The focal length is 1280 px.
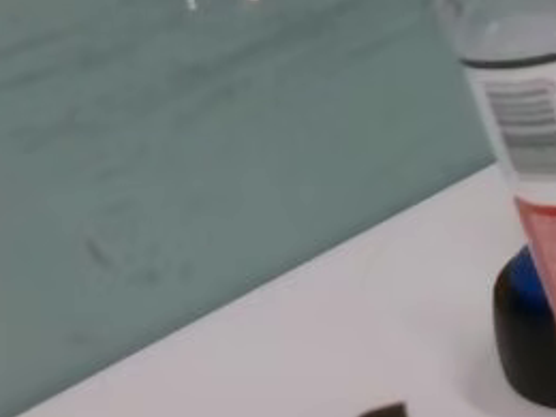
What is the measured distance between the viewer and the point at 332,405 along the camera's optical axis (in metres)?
0.45

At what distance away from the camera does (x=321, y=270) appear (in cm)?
57.5

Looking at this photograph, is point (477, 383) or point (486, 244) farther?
point (486, 244)

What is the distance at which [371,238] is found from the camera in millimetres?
589

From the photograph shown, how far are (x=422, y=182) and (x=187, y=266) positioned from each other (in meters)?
0.12

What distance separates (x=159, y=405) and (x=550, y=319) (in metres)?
0.18

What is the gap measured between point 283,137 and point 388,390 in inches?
6.57

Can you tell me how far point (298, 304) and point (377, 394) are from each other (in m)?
0.11

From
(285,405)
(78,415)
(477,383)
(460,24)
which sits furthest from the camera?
(78,415)

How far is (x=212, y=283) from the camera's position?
0.58m

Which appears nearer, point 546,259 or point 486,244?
point 546,259

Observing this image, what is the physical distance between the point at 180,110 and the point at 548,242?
0.28 meters

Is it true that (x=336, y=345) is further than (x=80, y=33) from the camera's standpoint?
No

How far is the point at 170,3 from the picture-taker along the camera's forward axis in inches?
21.58

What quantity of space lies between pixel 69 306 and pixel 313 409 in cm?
14.4

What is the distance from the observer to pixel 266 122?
57.4cm

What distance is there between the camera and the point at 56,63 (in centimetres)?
53.5

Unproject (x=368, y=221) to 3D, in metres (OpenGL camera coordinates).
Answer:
(0.043, -0.006, -0.601)

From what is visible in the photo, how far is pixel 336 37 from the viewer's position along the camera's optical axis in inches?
22.81

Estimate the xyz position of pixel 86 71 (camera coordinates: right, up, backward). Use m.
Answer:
(-0.080, 0.057, -0.540)

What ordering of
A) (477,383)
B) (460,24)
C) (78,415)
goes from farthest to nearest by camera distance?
(78,415)
(477,383)
(460,24)

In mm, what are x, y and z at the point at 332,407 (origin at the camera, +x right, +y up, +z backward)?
(19, -69, -450)

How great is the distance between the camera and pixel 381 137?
597 millimetres
